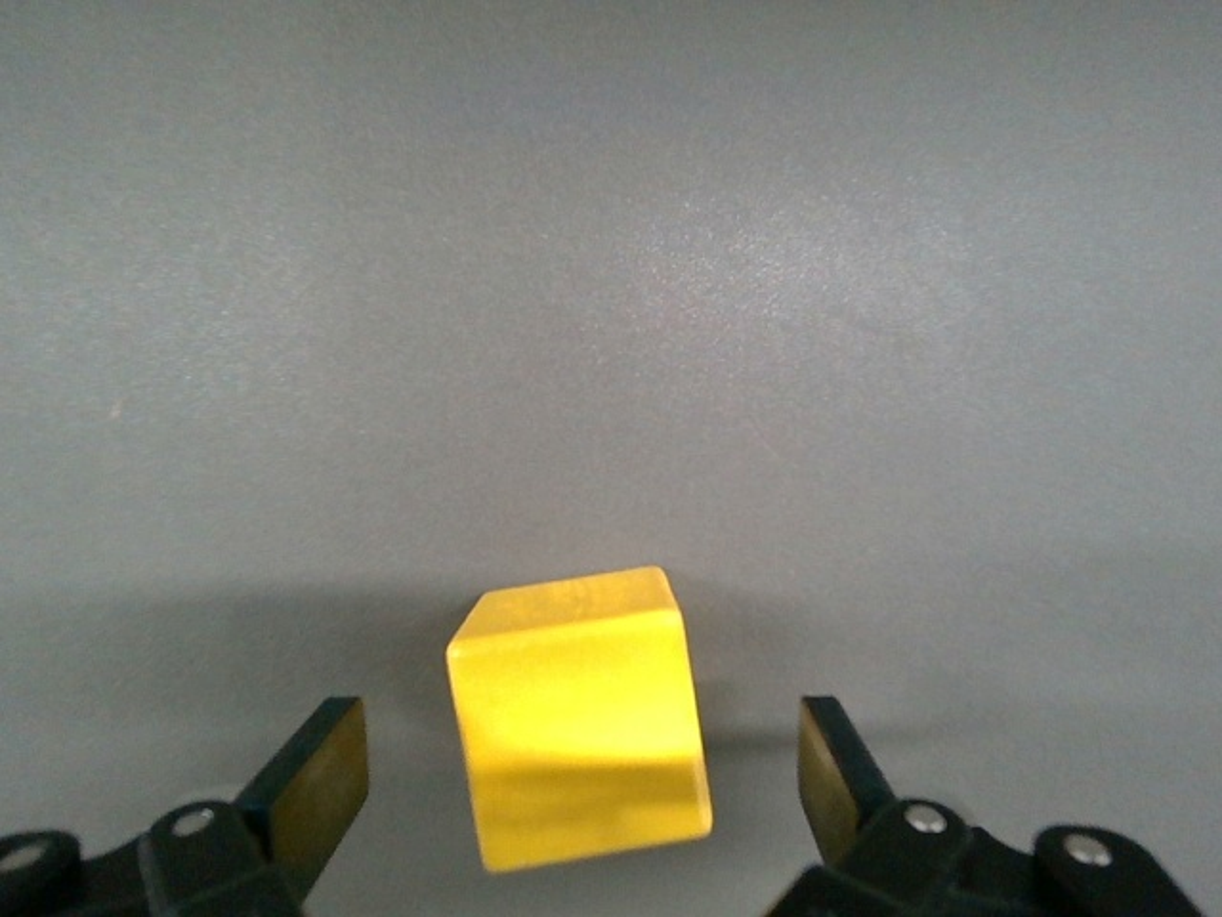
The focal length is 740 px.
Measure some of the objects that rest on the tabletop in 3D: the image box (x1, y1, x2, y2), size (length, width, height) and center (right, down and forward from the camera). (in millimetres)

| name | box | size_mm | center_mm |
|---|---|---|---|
| yellow cube | [447, 567, 712, 871] | [49, 46, 56] | [-7, 55, 173] |

